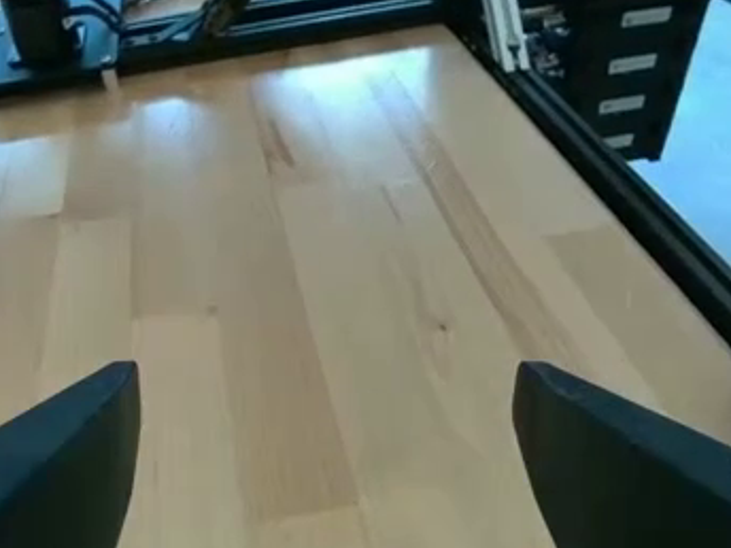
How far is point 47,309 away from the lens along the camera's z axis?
0.37 meters

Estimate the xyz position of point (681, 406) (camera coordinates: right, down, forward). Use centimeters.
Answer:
(13.6, 5.8, 32.5)

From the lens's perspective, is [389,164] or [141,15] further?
[141,15]

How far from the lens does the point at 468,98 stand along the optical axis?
20.91 inches

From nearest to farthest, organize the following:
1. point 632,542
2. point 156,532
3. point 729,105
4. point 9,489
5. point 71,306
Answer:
1. point 9,489
2. point 632,542
3. point 156,532
4. point 71,306
5. point 729,105

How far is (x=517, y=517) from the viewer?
28.5 centimetres

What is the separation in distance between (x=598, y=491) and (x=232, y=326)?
287mm

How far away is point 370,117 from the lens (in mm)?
513

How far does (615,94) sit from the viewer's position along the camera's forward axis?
2.299 feet

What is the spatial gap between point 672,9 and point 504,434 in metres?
0.51

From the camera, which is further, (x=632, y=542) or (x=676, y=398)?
(x=676, y=398)

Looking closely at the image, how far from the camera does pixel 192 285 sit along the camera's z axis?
382 millimetres

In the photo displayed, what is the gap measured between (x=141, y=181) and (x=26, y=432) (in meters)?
0.41

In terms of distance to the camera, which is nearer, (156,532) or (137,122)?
(156,532)

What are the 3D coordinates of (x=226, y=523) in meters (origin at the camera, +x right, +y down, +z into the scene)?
(-0.058, 0.103, 0.278)

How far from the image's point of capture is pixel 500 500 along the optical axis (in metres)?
0.29

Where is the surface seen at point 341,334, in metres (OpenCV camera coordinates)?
(-0.014, 0.031, 0.354)

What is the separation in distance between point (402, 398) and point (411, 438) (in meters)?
0.02

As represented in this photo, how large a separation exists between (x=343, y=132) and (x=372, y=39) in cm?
15.7

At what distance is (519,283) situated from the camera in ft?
1.25

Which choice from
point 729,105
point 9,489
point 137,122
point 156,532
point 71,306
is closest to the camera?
point 9,489

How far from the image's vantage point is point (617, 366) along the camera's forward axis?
34.2 centimetres

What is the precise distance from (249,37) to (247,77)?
48 millimetres
